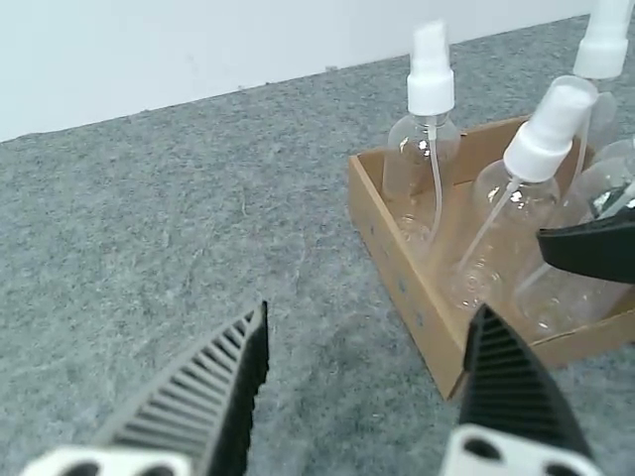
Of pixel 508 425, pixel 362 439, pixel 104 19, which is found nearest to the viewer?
pixel 508 425

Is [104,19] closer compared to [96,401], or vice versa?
[96,401]

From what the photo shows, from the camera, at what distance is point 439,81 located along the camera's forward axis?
224 millimetres

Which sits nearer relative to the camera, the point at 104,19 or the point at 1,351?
the point at 1,351

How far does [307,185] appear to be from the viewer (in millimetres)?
364

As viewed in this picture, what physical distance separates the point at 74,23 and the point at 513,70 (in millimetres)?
413

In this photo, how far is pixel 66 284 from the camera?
314mm

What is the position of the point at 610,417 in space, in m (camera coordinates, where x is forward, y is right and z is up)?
(0.232, 0.152, -0.091)

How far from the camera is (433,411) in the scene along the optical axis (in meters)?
0.244

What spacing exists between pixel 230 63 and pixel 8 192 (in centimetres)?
23.4

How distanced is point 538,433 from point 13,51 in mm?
474

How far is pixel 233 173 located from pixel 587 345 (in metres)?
0.280

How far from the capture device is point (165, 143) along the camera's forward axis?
40.8 cm

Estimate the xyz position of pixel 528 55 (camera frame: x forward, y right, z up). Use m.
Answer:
(0.470, 0.221, 0.195)

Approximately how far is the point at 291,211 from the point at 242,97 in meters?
0.163

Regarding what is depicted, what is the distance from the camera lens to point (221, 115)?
42.9 centimetres

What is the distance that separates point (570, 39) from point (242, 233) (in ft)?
1.370

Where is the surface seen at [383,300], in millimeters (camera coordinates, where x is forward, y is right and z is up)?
(291, 43, -39)

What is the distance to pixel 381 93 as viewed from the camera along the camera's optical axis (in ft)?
1.425

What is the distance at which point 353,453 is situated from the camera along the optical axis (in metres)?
0.234

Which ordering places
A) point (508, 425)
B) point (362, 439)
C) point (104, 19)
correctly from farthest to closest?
point (104, 19)
point (362, 439)
point (508, 425)

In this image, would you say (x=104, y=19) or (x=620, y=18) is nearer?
(x=620, y=18)

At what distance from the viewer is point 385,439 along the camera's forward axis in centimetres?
23.8
